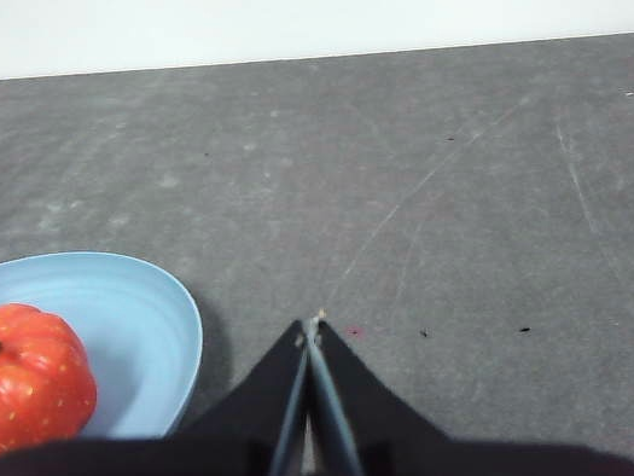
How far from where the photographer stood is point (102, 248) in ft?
1.275

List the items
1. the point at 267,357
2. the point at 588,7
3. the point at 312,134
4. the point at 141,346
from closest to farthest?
the point at 267,357 < the point at 141,346 < the point at 312,134 < the point at 588,7

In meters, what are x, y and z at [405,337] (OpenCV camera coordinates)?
(0.047, 0.054, 0.295)

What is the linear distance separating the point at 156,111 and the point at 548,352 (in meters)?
0.487

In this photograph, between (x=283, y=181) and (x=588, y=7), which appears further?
(x=588, y=7)

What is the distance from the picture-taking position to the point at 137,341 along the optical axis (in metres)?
0.303

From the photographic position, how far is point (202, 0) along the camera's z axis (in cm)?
70.0

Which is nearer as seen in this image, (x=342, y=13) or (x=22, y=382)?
(x=22, y=382)

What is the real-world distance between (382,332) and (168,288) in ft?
0.405

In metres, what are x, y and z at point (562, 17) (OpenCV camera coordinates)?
(0.314, -0.283, 0.701)

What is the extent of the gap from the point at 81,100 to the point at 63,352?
50.9 centimetres

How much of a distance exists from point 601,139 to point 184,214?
0.353m

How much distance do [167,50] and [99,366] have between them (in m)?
0.561

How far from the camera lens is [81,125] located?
1.938 ft

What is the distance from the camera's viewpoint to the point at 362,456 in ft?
0.238

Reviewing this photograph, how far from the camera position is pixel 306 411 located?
0.374 feet

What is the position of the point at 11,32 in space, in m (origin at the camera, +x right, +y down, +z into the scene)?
(-0.413, -0.279, 0.729)

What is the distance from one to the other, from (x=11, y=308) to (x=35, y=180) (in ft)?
0.918

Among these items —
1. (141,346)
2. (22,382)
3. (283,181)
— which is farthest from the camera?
(283,181)

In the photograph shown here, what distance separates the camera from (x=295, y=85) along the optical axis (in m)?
0.649

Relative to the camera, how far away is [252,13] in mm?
708

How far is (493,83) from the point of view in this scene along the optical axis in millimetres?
596

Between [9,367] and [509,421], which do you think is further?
[509,421]
